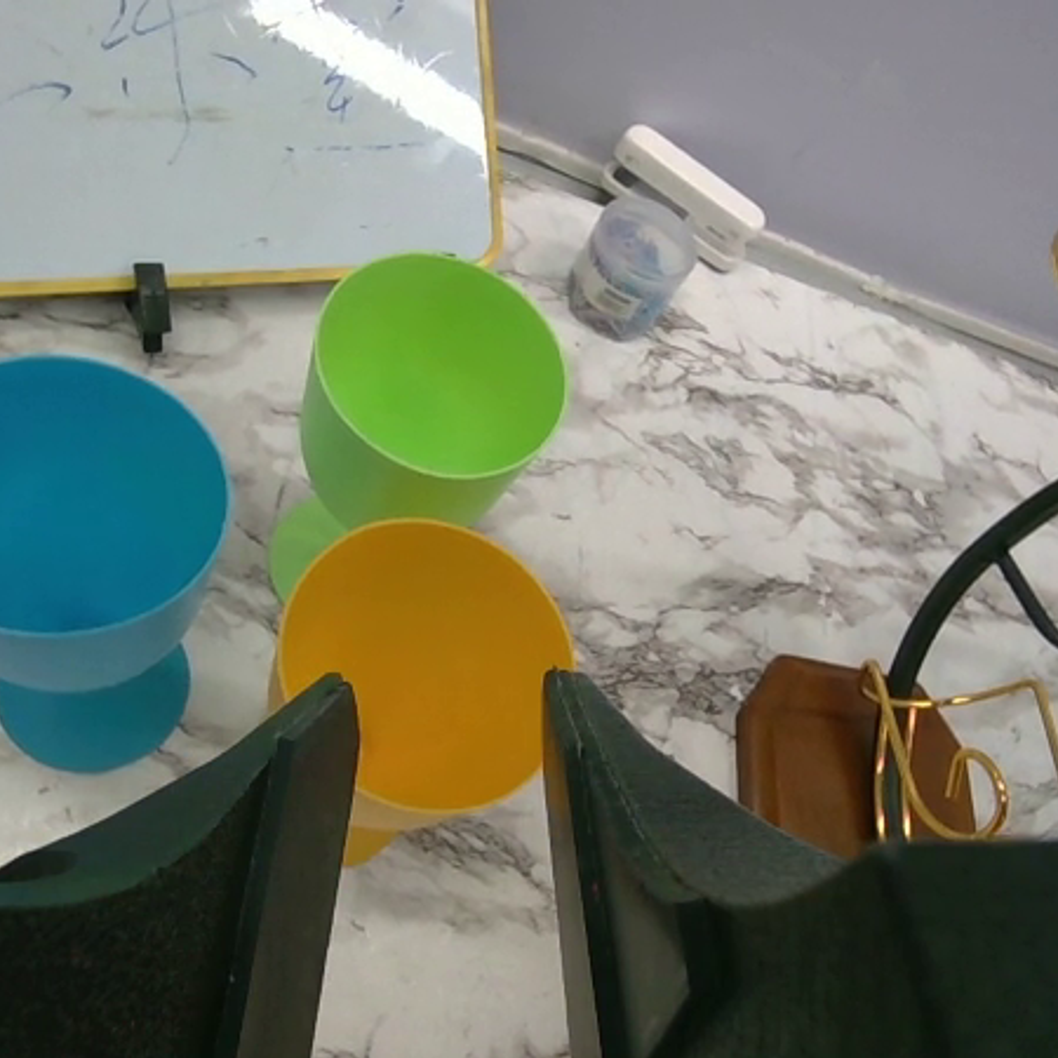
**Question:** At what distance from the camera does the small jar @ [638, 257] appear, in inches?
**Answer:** The small jar @ [638, 257] has a depth from the camera of 19.7 in.

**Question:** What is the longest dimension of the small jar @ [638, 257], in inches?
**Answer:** The object referred to as the small jar @ [638, 257] is roughly 3.0 in long.

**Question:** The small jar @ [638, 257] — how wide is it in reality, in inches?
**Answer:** The width of the small jar @ [638, 257] is 2.1 in.

